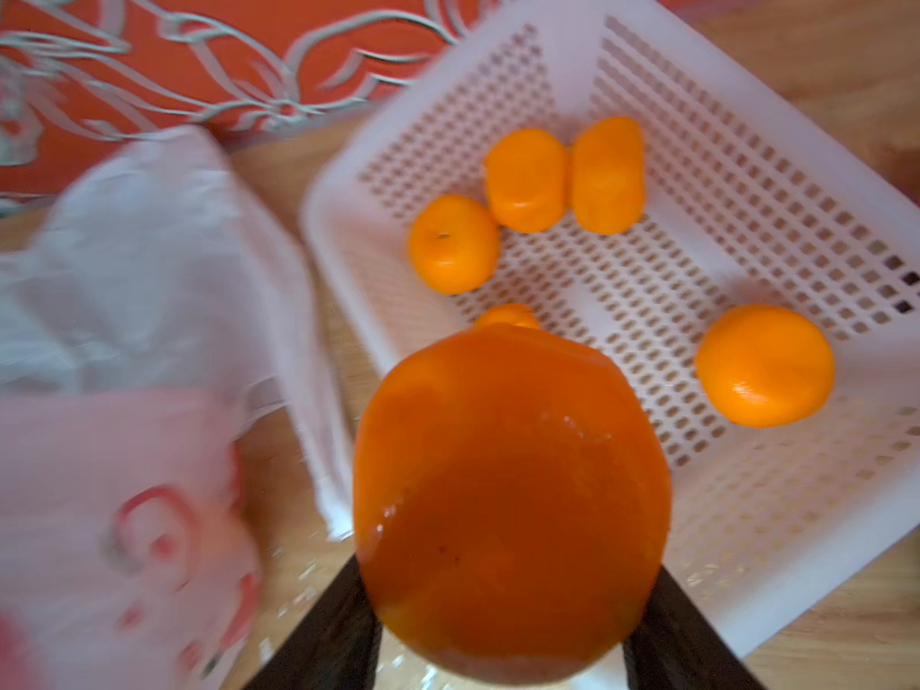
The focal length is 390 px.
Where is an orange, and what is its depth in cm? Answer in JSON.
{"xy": [513, 485], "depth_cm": 6.6}
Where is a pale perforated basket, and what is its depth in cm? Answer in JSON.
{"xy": [774, 221], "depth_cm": 24.1}
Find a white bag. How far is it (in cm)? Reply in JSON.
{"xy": [141, 329], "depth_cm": 39.0}
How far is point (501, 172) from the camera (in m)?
0.305
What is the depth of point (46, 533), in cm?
21.3
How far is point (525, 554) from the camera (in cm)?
6.5
